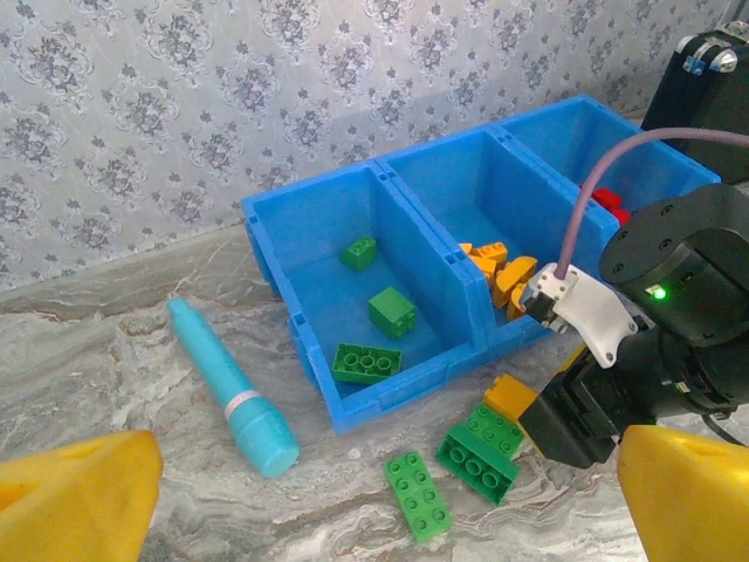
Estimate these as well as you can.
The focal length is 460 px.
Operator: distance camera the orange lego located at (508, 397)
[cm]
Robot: around 40.8 cm
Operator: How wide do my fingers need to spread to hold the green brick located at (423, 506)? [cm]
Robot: around 3.2 cm
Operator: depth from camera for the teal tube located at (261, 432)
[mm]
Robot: around 380 mm
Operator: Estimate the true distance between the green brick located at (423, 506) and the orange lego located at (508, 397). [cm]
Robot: around 11.9 cm
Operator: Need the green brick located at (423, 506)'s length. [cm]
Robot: around 6.4 cm
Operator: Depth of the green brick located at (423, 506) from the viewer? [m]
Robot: around 0.363 m
